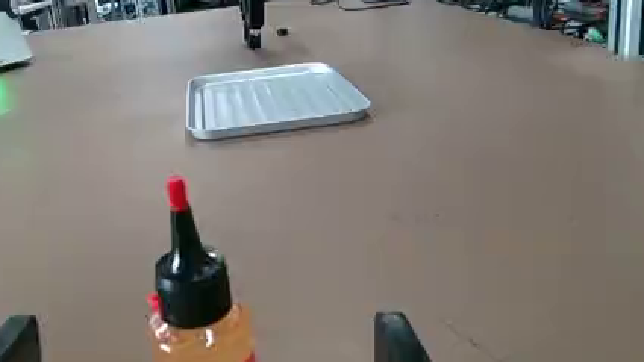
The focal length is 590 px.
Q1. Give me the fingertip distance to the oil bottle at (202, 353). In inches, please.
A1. approx. 1 in

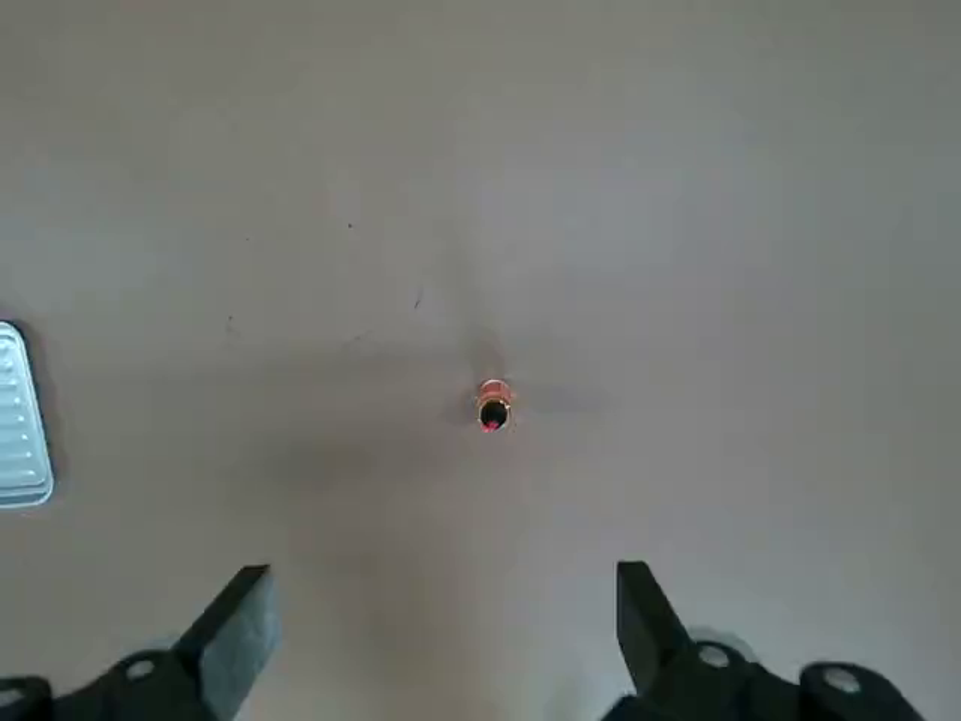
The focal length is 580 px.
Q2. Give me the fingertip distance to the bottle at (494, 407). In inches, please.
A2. approx. 15 in

